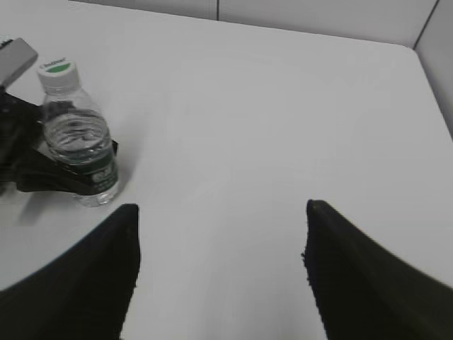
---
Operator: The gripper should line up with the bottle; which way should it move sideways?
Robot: left
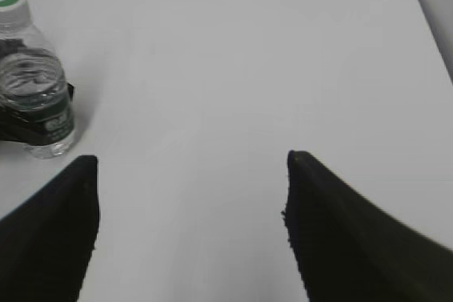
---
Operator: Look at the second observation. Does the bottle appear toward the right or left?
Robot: left
